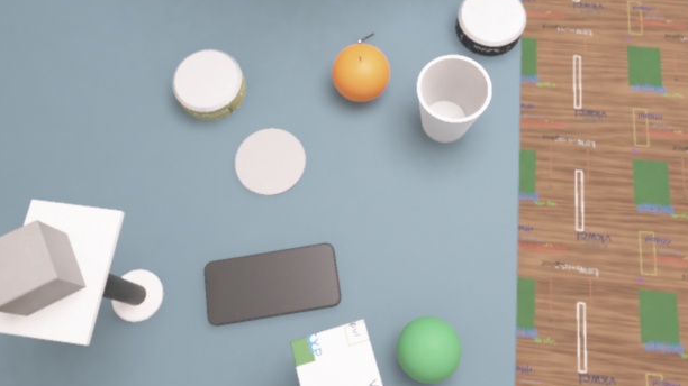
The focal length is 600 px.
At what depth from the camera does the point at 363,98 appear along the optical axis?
0.713 metres

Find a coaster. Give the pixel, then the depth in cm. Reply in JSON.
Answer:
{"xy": [270, 162], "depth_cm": 72.7}

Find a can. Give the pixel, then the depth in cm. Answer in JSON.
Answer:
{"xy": [209, 84], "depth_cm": 72.6}

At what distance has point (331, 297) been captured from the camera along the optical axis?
0.674 m

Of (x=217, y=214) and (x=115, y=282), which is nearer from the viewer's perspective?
(x=115, y=282)

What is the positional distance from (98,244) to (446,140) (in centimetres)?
40.4

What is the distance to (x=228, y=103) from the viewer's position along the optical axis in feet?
2.375

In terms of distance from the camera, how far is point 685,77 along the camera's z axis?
1509 millimetres

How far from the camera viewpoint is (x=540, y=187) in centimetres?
144.5

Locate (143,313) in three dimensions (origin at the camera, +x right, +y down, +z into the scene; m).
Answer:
(-0.223, 0.134, 0.679)

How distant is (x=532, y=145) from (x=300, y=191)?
925mm

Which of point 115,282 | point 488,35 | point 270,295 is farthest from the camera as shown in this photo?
point 488,35

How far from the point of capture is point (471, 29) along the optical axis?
0.732 metres

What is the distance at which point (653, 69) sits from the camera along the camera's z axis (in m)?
1.520

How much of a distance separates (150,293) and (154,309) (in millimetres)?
19

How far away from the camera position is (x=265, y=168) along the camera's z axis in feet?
2.379

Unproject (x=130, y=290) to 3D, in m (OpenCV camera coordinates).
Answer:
(-0.223, 0.102, 0.640)

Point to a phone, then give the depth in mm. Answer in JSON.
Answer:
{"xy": [271, 284], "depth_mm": 681}

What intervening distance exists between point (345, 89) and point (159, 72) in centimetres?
25.2
